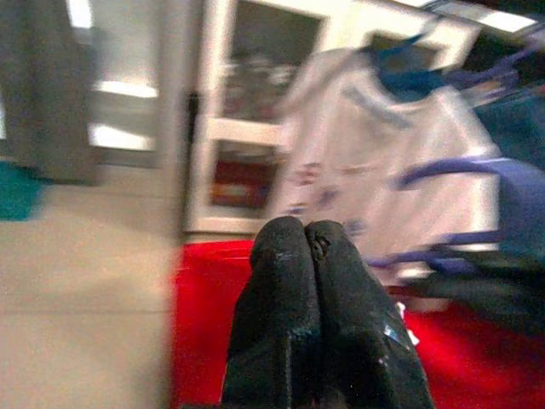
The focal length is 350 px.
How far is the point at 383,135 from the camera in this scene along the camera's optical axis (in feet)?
1.663

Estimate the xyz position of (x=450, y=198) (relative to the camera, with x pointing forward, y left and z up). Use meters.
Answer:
(0.445, -0.227, 0.007)

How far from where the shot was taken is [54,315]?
34.65 inches

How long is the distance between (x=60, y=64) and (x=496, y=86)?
3.624 feet

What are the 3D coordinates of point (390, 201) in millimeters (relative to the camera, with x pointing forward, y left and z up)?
(515, -171, 4)

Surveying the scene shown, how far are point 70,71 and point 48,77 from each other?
6.2 cm

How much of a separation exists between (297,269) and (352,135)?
1.668 feet

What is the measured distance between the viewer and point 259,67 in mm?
912

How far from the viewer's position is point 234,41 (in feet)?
2.851

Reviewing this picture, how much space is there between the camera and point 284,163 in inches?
25.07

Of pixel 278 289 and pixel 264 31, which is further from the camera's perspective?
pixel 264 31

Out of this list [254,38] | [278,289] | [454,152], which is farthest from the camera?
[254,38]

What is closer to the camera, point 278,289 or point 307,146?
point 278,289

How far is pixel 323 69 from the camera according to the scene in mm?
547

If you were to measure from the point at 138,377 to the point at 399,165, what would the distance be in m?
0.780

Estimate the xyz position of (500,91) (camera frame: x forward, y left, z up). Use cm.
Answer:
(49.8, -32.7, 16.4)

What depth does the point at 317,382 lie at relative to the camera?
0.062m

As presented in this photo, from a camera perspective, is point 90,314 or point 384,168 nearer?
point 384,168

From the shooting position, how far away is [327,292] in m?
0.066

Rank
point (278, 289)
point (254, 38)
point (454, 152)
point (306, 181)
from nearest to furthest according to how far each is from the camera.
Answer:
point (278, 289)
point (454, 152)
point (306, 181)
point (254, 38)

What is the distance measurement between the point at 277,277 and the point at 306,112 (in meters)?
0.549

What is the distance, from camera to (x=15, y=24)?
2.997ft

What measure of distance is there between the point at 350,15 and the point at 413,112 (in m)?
0.511
